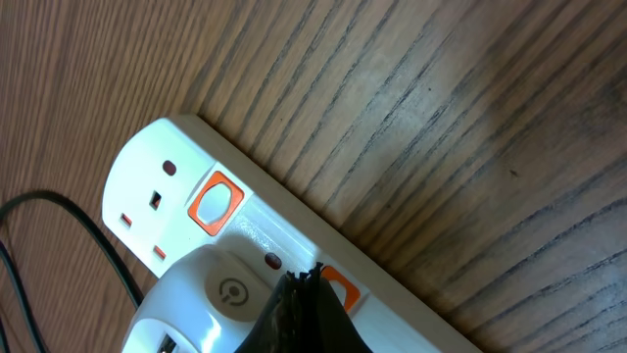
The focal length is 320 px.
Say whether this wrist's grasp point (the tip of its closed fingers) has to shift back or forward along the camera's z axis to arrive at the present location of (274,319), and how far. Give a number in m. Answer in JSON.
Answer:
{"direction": "back", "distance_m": 0.030}

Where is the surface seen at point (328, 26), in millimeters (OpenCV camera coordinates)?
(6, -52, 112)

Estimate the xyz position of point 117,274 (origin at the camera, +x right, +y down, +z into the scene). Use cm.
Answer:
(-11.8, 6.0, 19.2)

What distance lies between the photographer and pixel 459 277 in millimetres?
113

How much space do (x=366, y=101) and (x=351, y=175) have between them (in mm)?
28

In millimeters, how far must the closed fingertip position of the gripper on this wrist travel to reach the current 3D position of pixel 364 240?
37

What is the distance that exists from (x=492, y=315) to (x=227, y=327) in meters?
0.09

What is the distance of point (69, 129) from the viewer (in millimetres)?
186

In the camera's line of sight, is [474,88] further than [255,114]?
No

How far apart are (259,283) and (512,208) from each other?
85 millimetres

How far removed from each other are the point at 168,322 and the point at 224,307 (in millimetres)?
16

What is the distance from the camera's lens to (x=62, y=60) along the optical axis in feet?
0.57

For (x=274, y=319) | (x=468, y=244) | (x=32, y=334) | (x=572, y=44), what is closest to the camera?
(x=274, y=319)

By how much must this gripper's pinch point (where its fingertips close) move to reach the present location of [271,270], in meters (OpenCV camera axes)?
(-0.014, -0.001, 0.020)

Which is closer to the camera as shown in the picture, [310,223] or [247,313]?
[247,313]

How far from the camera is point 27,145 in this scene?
20.8cm

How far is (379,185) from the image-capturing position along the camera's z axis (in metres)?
0.12

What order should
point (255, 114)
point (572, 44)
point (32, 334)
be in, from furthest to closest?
point (32, 334)
point (255, 114)
point (572, 44)

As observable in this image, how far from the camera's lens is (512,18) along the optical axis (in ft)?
0.29

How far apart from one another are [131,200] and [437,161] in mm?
125

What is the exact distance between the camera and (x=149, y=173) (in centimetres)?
12.9

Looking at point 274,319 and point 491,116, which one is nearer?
point 274,319

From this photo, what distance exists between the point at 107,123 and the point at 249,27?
103 millimetres

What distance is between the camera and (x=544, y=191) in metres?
0.10

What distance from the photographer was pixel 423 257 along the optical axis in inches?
4.57

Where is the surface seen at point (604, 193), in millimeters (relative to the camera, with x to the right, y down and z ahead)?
(85, 5, 91)

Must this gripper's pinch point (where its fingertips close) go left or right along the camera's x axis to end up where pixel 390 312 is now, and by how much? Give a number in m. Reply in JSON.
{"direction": "right", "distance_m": 0.027}
